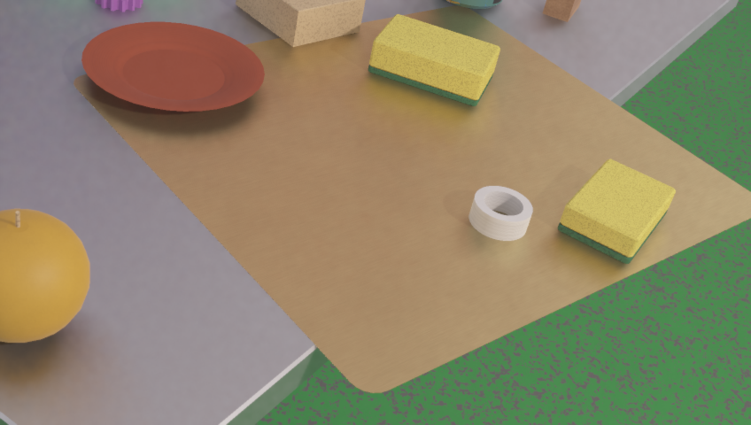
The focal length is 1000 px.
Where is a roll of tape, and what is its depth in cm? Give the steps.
Location: (496, 220)
Opposite edges: (472, 203), (528, 222)
Span in pixels = sqrt((528 - 472)^2 + (222 - 203)^2) = 59 px
Physical span ≈ 4.6 cm
Depth = focal length * physical span / span in pixels = 1000 * 4.6 / 59 = 78.0 cm
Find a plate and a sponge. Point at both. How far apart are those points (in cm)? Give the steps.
Plate: pixel (173, 66), depth ≈ 89.7 cm
Sponge: pixel (434, 59), depth ≈ 93.7 cm
Difference across the image ≈ 23.7 cm
Depth difference = 93.7 - 89.7 = 4.0 cm
Distance = sqrt(difference across the image^2 + depth difference^2) = sqrt(23.7^2 + 4.0^2) = 24.0 cm
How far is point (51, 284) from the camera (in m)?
0.572
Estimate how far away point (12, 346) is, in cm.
60.4
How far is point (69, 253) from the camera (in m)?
0.585
